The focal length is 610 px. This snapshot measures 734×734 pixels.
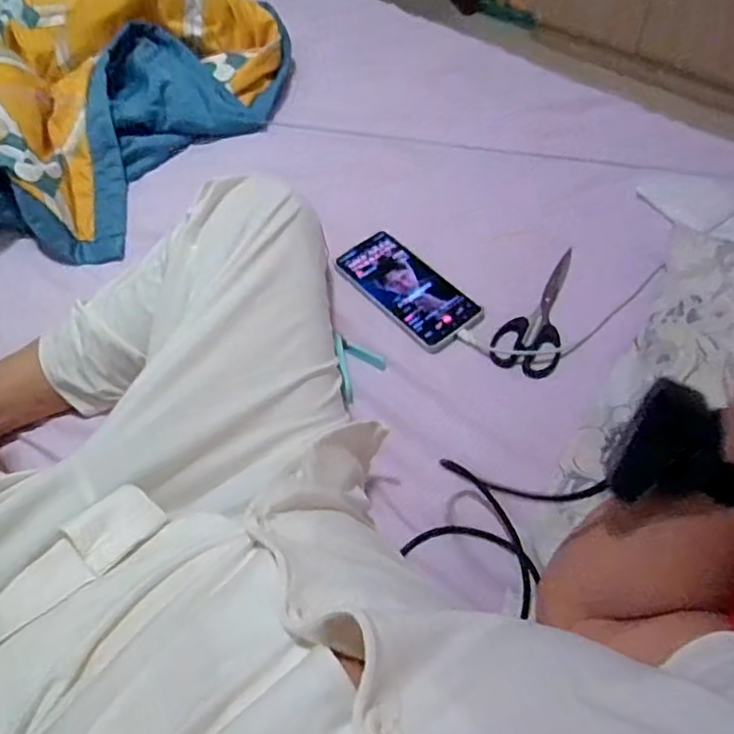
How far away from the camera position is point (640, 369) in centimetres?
53.5

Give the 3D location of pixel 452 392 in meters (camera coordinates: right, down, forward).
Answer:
(0.083, 0.024, 0.585)

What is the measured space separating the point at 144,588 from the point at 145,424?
0.142 m

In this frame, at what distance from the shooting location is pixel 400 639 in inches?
10.40

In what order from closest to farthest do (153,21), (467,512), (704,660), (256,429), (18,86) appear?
(704,660), (256,429), (467,512), (18,86), (153,21)

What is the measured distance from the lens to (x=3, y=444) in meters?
0.587

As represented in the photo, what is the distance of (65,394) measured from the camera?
1.907ft

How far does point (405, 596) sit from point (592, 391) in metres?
0.330

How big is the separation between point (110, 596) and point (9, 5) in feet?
3.248

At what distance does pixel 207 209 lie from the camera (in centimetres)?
56.5

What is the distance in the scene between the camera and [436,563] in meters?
0.499

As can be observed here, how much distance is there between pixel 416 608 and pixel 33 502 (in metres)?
0.225

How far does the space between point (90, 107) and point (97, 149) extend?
0.057 m

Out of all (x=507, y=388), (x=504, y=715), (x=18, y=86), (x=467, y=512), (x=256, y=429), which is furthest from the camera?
(x=18, y=86)

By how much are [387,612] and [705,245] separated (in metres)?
0.507

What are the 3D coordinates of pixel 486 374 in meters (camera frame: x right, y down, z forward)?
(0.118, 0.007, 0.599)

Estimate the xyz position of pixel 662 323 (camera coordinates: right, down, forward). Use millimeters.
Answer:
(266, -39, 549)

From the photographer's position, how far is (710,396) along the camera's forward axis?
48.4 centimetres

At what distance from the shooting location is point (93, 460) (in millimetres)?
378

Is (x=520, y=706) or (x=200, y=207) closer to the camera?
(x=520, y=706)

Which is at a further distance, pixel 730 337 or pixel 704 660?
pixel 730 337

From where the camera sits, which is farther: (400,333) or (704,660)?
(400,333)

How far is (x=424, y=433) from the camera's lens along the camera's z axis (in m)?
0.555
